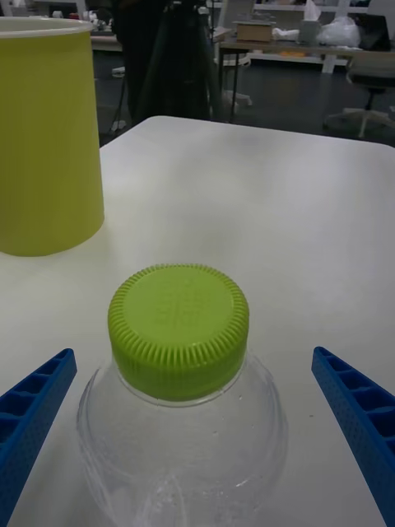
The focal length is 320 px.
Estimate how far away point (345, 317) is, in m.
0.336
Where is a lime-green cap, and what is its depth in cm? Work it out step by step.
Pixel: (178, 328)
Edge pixels: (109, 333), (248, 333)
Size in pixels = 248 - 109 = 139 px
Physical size ~ 2.9 cm
Depth = focal length * physical size / size in pixels = 320 * 2.9 / 139 = 6.7 cm
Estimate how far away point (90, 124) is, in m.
0.362
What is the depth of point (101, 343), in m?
0.307
